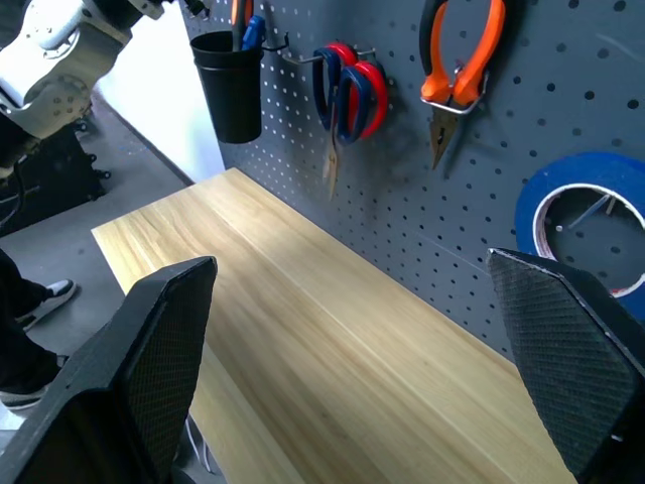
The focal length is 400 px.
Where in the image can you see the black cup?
(229, 87)

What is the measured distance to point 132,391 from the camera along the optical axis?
0.06 m

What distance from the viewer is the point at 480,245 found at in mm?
378

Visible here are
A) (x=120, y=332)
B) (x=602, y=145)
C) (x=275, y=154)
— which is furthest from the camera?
(x=275, y=154)

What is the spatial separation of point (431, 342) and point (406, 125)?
0.797 feet

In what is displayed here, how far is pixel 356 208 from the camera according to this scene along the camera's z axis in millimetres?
526

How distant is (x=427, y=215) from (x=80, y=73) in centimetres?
33.9

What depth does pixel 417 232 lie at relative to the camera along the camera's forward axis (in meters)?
0.45

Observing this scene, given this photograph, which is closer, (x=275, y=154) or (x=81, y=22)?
(x=81, y=22)

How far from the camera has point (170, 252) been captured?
0.63 metres

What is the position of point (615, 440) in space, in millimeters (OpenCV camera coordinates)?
(47, 32, 62)

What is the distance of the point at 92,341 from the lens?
0.212 ft

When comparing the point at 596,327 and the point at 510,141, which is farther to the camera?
the point at 510,141

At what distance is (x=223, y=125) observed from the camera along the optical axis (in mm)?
501

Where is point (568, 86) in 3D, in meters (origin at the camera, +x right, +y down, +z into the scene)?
(0.159, -0.098, 0.247)

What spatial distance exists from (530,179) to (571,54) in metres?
0.09

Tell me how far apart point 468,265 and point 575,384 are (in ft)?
1.16

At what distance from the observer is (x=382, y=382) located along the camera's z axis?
421 mm
